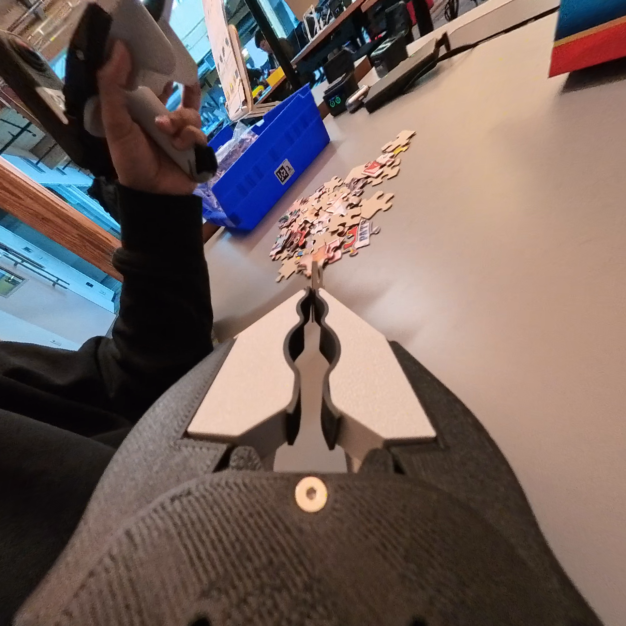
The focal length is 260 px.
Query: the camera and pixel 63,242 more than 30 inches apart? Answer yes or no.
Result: yes
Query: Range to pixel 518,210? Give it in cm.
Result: 19.2 centimeters
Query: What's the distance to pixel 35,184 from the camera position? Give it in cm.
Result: 136.1 centimeters
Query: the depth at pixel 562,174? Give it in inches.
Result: 7.4 inches
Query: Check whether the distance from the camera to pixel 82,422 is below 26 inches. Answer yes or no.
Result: yes
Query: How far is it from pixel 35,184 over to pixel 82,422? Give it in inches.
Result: 70.7 inches
